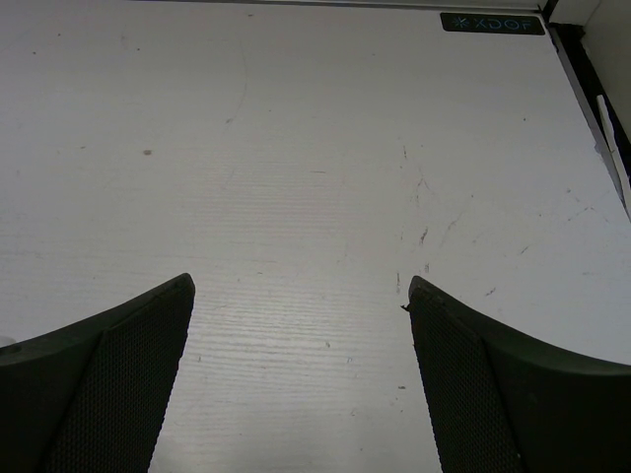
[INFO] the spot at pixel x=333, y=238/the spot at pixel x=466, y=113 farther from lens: The spot at pixel x=466, y=113.
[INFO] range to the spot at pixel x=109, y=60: 38 centimetres.
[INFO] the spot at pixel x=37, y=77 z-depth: 36 centimetres.
